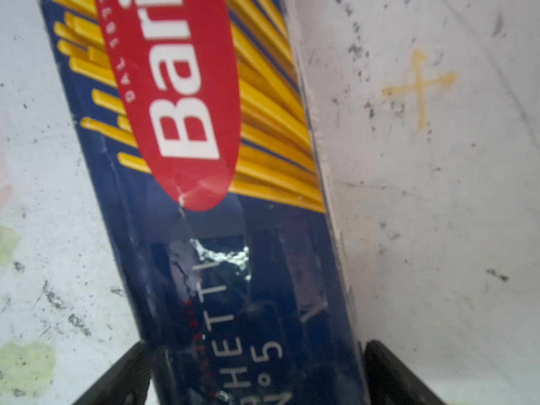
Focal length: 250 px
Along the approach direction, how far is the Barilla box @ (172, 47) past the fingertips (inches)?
0.2 in
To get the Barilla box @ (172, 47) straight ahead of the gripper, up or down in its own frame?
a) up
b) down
a
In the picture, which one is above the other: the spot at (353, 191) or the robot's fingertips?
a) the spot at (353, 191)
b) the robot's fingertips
a
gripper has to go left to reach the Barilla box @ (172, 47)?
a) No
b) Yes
b
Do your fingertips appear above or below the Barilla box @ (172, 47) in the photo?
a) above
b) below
b
